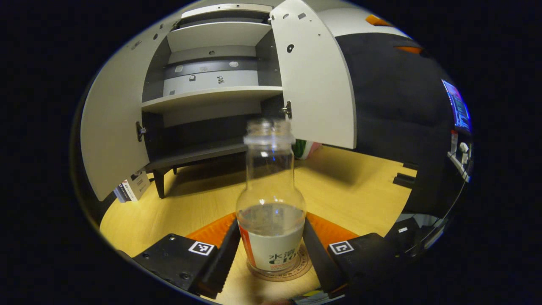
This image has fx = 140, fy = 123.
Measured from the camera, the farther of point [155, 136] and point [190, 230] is point [155, 136].
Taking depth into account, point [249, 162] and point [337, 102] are 10.0 inches apart.
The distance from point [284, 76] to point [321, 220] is 18.1 inches.
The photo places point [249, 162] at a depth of 4.0 inches.
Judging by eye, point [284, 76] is 15.0 inches from the camera.
